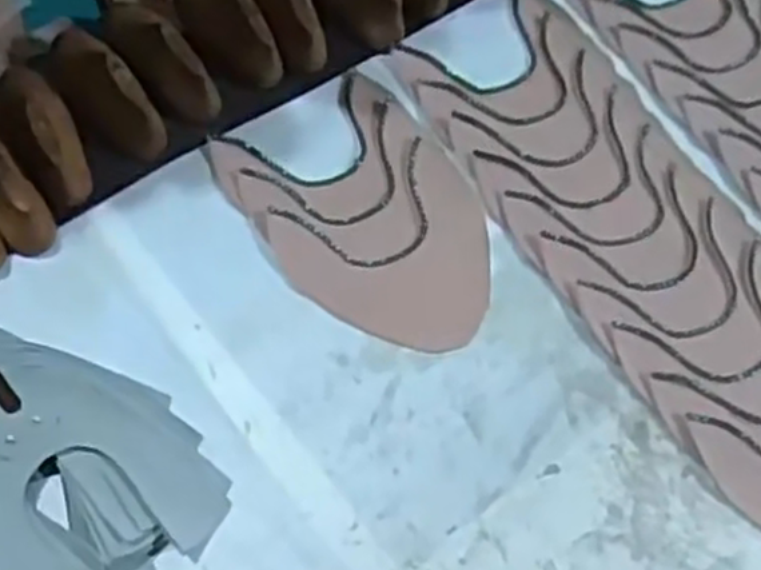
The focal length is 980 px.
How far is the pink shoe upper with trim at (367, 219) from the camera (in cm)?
75.6
